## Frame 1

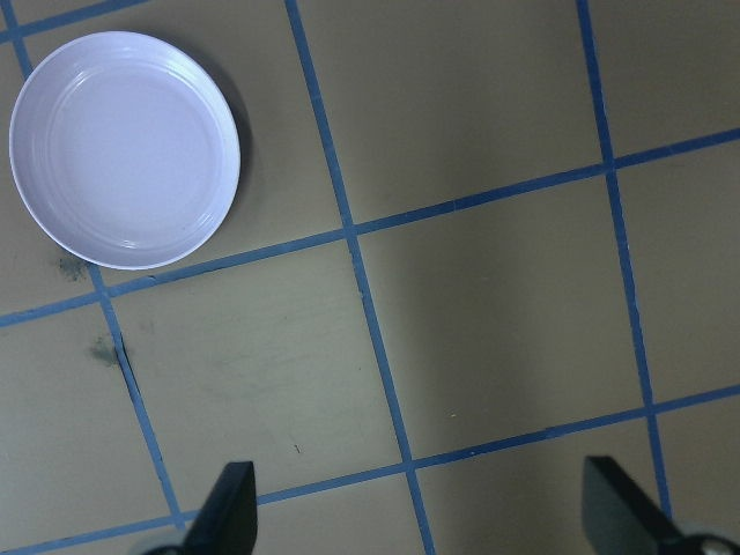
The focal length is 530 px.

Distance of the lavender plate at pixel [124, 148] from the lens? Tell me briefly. It's about 47.5 centimeters away.
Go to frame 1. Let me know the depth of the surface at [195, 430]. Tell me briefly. That's 52.4 centimeters.
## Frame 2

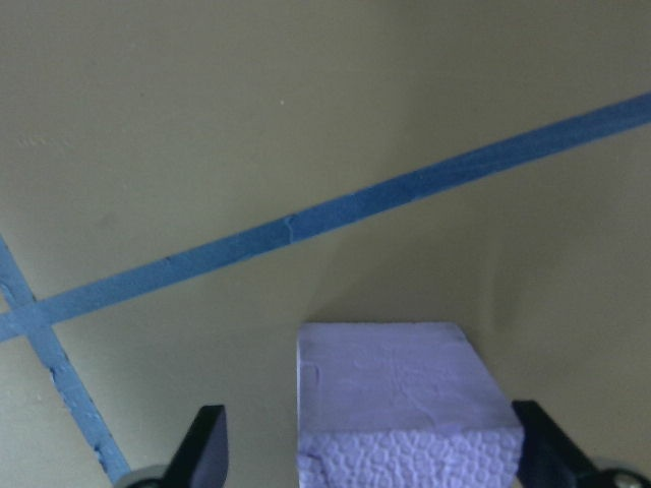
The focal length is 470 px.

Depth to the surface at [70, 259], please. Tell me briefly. About 16.2 centimeters.
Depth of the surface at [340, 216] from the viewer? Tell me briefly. Roughly 16.3 centimeters from the viewpoint.
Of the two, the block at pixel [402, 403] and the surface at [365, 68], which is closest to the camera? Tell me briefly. Going with the block at pixel [402, 403].
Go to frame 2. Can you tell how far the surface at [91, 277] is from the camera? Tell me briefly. Looks like 16.4 centimeters.
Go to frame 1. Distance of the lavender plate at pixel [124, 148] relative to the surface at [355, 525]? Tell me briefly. Estimated: 42.4 centimeters.
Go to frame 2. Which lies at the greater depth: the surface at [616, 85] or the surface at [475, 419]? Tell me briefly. Probably the surface at [616, 85].
